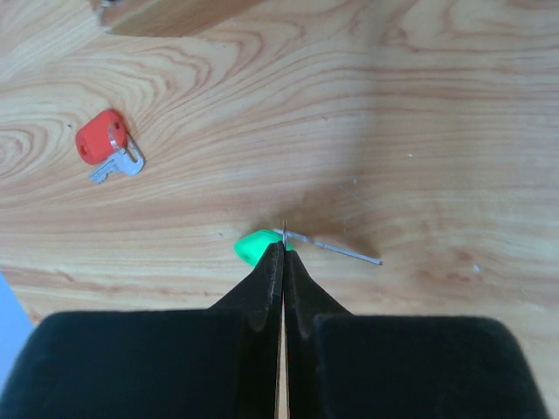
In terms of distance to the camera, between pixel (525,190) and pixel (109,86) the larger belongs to pixel (109,86).
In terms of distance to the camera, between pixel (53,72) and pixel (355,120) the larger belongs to pixel (53,72).
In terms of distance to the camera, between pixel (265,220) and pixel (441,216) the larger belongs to pixel (265,220).
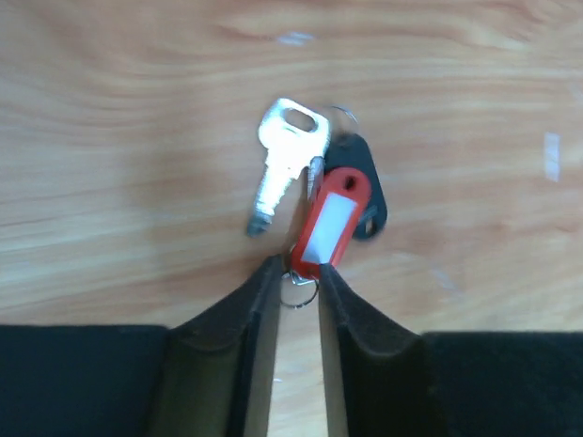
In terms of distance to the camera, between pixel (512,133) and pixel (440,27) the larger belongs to pixel (512,133).
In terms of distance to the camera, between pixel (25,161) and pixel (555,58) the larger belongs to pixel (555,58).
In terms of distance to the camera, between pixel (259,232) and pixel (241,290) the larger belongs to pixel (259,232).
